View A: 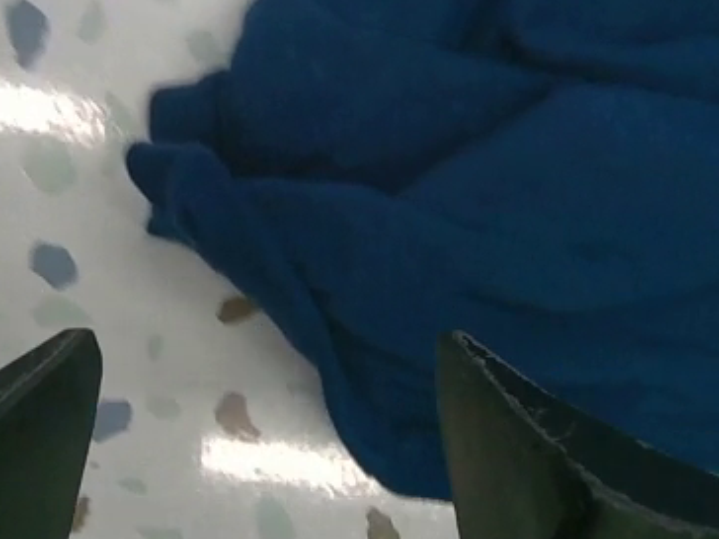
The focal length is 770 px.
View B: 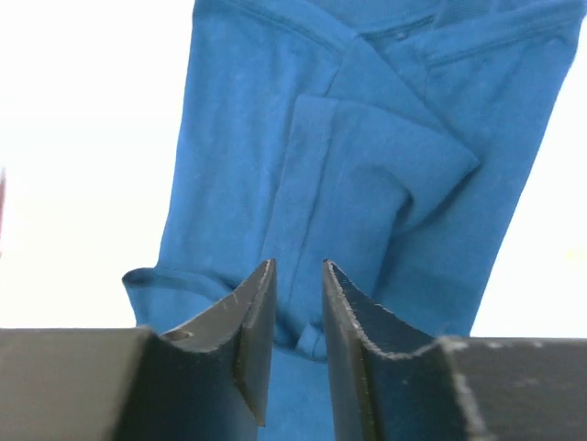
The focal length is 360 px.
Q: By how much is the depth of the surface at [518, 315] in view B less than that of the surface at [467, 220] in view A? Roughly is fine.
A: 5 cm.
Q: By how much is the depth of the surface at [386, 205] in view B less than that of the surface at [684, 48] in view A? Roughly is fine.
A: 5 cm.
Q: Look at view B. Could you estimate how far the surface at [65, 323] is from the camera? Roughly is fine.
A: 34 cm.
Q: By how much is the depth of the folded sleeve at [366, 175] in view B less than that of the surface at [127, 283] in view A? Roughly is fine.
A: 4 cm.
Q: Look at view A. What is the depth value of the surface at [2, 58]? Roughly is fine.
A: 23 cm.
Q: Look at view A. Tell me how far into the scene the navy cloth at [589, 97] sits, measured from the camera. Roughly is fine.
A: 23 cm.
